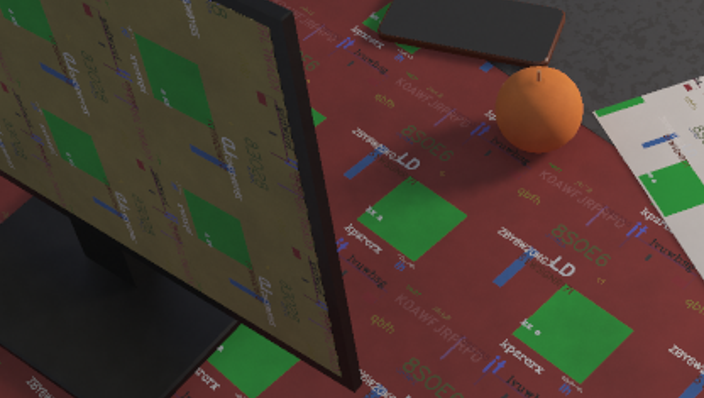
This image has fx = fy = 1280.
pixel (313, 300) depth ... 752 millimetres
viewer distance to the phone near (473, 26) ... 1118 millimetres
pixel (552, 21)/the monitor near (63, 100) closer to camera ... the monitor near (63, 100)
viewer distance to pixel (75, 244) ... 1002 millimetres
